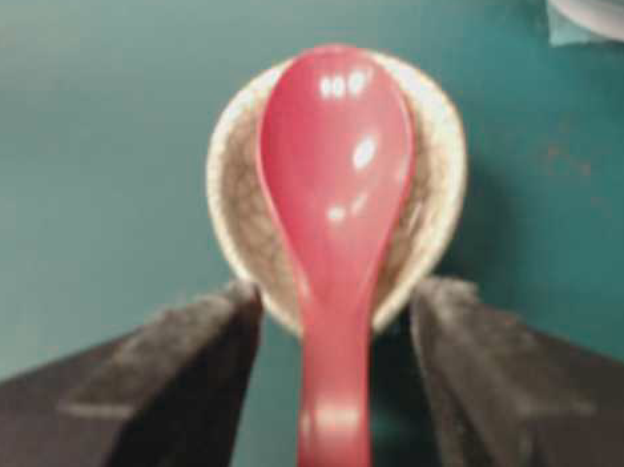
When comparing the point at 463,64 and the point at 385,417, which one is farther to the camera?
the point at 463,64

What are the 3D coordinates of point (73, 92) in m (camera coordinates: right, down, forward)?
(-0.077, -0.045, 0.286)

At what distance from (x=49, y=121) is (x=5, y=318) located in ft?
0.245

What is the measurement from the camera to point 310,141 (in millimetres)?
226

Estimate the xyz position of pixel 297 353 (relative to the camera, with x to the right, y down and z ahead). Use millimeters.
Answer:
(-4, 30, 214)

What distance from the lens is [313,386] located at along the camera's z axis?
0.546 feet

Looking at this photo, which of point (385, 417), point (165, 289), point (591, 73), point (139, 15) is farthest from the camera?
point (139, 15)

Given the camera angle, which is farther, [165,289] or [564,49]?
[564,49]

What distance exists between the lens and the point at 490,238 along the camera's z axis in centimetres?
23.0

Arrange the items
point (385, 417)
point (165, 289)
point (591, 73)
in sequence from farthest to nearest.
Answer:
point (591, 73)
point (165, 289)
point (385, 417)

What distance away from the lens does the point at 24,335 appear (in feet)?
0.739

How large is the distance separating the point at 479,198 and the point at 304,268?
6.6 centimetres

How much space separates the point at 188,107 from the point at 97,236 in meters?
0.055

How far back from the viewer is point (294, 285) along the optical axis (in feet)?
0.688

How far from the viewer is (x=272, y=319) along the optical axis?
0.221 meters

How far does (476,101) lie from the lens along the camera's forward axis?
26.5cm

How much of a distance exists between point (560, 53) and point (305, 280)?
0.133 meters

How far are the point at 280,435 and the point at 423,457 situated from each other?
3.4cm

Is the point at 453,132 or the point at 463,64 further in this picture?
the point at 463,64

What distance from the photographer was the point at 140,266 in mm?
237

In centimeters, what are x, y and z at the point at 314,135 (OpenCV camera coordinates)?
(0.1, -2.6, 22.7)

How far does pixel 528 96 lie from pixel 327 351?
0.129 meters

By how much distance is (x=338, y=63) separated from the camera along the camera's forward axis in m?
0.233
